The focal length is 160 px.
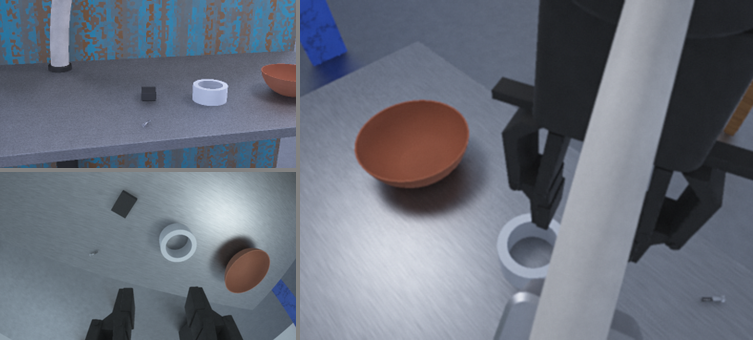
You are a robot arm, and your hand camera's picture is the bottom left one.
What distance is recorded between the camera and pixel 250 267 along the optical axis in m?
0.534

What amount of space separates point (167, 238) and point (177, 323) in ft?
6.307

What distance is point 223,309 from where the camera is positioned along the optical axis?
6.302ft

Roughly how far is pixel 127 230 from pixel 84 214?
5.46 inches

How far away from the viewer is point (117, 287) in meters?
1.630

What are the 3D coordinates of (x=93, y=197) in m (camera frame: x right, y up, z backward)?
(-0.151, 0.161, -0.402)

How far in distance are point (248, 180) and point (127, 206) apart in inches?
14.58

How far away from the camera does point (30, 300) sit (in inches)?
70.42

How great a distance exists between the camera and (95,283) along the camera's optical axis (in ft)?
5.252

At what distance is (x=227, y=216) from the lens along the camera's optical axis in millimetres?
435

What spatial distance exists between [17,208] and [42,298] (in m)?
1.835

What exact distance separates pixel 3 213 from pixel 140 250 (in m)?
0.540

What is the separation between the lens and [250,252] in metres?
0.498

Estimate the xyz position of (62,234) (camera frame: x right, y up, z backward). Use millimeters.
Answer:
(-279, 70, -457)

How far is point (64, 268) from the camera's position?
1.483 metres

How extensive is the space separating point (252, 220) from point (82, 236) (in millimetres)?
560

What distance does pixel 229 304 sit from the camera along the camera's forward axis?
66.8 centimetres

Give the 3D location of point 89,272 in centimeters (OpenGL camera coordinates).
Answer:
(-59.5, -16.8, -151.8)
